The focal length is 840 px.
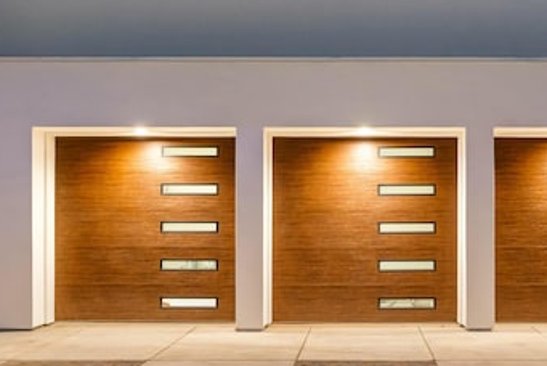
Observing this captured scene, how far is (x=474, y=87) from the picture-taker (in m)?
11.2

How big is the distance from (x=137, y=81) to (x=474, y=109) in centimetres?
461

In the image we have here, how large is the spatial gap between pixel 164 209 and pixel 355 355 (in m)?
3.88

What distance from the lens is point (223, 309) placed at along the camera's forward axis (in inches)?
480

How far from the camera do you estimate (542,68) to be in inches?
436

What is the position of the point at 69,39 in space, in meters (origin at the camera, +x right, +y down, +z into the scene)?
(-2.98, -2.12, 12.68)

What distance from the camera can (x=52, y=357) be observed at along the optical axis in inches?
394

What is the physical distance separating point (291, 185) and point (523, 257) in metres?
3.44

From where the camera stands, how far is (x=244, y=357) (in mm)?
9767

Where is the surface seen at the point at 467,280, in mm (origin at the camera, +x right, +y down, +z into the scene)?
(2596, 1304, 11211)

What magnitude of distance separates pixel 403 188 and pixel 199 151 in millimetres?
2953

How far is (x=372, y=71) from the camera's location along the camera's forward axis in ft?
37.1

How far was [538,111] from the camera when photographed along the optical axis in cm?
1111

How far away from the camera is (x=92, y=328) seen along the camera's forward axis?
12067mm

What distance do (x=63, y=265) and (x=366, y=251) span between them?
4304 mm

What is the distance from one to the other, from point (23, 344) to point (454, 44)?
278 inches

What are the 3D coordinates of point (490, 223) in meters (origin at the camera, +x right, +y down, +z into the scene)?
(2.90, 0.56, 11.17)

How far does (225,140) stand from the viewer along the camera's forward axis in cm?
1216
